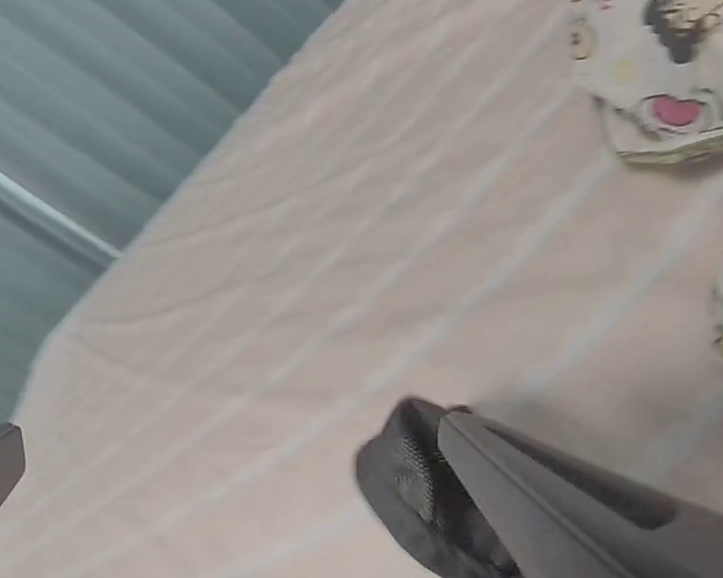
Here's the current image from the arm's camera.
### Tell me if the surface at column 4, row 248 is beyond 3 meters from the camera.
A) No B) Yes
A)

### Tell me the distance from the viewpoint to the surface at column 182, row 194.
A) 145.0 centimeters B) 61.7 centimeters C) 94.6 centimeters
C)

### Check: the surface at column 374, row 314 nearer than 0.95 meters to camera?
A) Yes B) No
A)

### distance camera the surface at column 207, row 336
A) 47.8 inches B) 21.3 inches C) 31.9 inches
B)

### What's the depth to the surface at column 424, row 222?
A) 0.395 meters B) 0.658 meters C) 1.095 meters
A)

